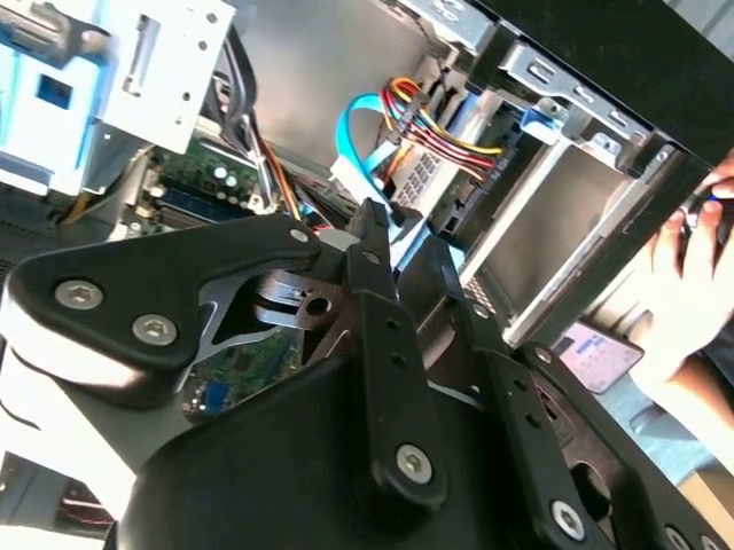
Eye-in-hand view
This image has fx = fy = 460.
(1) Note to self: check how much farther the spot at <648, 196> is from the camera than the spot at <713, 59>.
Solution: 3.3 centimetres
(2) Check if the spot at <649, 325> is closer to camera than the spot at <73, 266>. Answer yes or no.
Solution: no
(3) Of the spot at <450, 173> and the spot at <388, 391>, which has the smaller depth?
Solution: the spot at <388, 391>
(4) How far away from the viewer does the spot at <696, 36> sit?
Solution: 17.9 centimetres
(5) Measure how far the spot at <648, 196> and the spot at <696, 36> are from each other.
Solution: 7.0 centimetres
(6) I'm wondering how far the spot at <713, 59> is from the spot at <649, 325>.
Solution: 40.8 centimetres
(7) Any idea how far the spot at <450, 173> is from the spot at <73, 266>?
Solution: 18.4 centimetres
